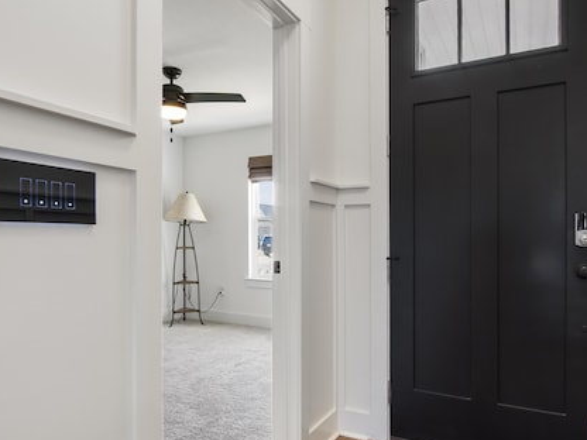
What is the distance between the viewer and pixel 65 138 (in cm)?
97

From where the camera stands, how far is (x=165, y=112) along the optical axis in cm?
323

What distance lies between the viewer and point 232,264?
5.45m

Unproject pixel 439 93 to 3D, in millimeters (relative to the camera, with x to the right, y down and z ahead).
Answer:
(726, -626, 2161)

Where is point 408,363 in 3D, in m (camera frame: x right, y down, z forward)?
(0.59, 0.73, 2.19)

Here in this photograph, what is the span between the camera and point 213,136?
5.62m

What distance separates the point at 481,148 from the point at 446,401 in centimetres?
123

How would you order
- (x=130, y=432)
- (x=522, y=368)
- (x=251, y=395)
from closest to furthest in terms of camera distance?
(x=130, y=432), (x=522, y=368), (x=251, y=395)

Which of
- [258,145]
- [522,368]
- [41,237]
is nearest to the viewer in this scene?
[41,237]

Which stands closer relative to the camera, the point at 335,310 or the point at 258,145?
the point at 335,310

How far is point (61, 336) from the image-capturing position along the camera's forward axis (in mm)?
965

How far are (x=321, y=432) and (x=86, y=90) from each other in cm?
186

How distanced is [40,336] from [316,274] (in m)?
1.40

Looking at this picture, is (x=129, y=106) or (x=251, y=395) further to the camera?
(x=251, y=395)

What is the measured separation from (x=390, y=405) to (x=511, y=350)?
66 centimetres

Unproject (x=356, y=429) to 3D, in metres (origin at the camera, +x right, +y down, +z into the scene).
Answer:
(0.33, 1.11, 2.28)

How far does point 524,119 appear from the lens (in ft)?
6.49

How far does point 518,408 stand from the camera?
6.39 feet

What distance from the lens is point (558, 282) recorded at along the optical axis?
1893 millimetres

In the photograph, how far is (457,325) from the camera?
82.4 inches

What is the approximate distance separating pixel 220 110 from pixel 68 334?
12.7 feet

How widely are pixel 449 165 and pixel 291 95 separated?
85 cm

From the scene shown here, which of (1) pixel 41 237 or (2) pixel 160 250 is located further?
(2) pixel 160 250
